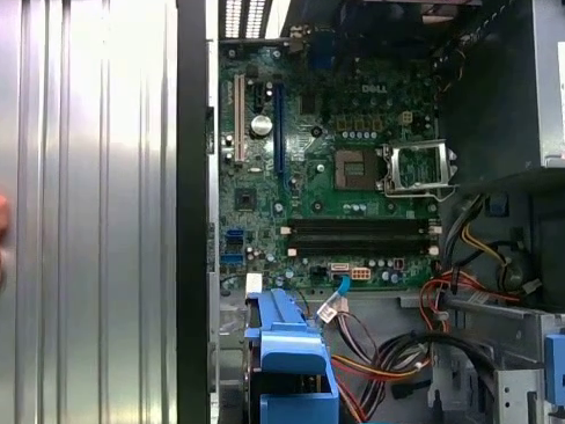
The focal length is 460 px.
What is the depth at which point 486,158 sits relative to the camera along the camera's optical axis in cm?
40.8

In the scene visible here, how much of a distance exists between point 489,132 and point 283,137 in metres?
0.18

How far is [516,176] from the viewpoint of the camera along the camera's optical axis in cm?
37.9

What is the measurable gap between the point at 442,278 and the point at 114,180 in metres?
0.34

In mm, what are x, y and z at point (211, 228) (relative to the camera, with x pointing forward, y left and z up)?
(292, 46, -11)

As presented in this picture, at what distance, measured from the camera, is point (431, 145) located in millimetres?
462

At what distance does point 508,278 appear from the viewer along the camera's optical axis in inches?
18.99

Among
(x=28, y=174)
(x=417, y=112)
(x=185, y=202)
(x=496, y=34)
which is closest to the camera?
(x=185, y=202)

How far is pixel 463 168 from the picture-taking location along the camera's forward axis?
1.463ft

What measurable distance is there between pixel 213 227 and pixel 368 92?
0.868 ft

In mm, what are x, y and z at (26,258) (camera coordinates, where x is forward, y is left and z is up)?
(434, 253, -46)

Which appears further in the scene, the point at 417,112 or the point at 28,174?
the point at 417,112

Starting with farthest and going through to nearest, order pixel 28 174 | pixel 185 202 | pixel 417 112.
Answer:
1. pixel 417 112
2. pixel 28 174
3. pixel 185 202

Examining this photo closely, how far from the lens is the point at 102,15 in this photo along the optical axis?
0.47 m

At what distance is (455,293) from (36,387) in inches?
16.21

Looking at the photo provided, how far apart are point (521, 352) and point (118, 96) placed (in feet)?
1.40

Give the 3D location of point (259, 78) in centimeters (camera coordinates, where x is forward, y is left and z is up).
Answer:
(46.5, 2.3, 13.4)

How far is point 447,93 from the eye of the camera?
47.8 cm

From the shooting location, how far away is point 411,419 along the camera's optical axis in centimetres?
46.4

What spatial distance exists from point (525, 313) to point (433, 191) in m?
0.17

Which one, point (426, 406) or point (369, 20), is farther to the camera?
point (426, 406)

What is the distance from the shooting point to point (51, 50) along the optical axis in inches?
18.00

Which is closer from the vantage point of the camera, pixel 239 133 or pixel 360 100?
pixel 239 133
